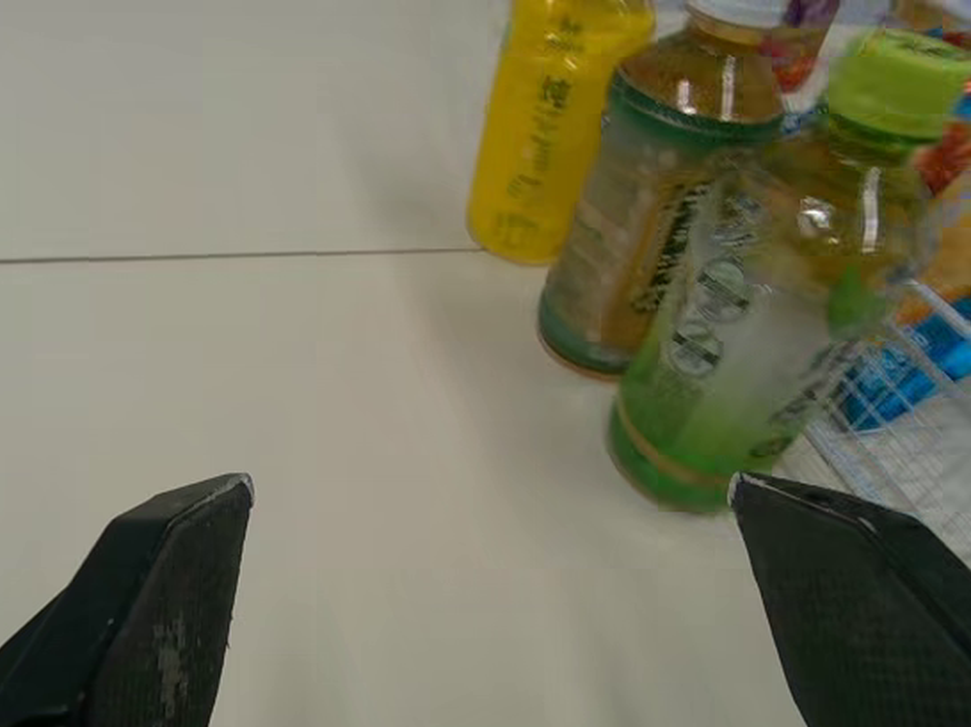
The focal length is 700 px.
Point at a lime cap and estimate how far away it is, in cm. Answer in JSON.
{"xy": [898, 80], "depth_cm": 16.1}
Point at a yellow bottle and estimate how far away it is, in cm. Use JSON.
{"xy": [562, 48], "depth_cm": 27.9}
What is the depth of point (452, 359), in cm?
30.6
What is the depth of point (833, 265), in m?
0.18
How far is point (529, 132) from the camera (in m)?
0.30
